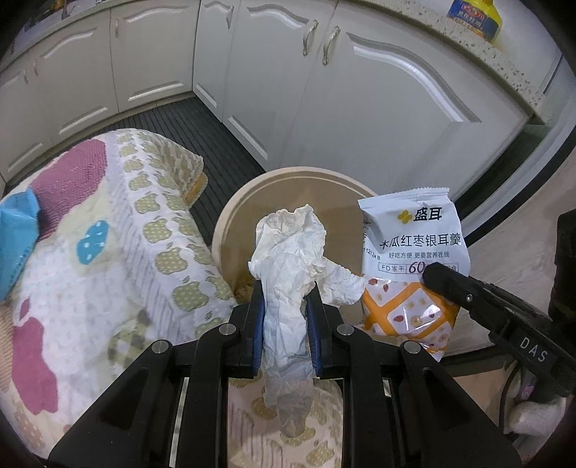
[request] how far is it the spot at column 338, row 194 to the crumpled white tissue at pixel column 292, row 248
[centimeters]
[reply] 23.4 cm
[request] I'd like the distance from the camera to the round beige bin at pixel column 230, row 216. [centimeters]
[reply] 23.5 cm
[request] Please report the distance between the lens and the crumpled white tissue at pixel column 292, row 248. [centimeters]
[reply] 11.8 cm
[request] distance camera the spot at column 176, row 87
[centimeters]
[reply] 96.7 cm
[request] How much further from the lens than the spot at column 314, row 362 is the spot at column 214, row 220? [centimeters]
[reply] 66.4 cm
